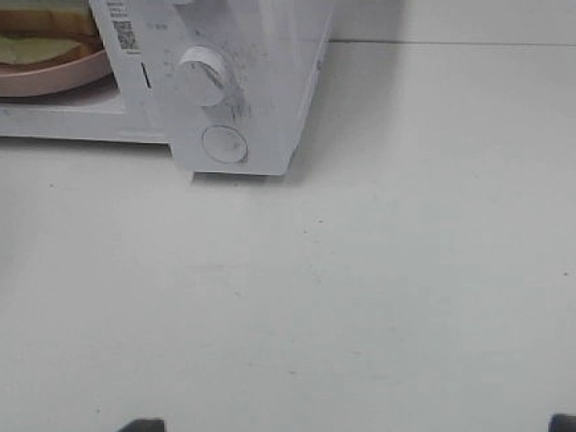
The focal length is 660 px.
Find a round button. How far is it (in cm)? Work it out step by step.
Position in the image: (224, 145)
Edges: (203, 145), (246, 145)
Apparent size = 246 - 203 = 43 px
Physical size ≈ 3.5 cm
Distance = focal length * physical size / apparent size = 660 * 3.5 / 43 = 53.7 cm
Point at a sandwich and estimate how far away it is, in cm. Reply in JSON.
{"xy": [29, 33], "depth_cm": 58.1}
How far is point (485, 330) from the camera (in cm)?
44.4
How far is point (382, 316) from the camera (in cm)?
45.5
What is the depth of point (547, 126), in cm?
59.4
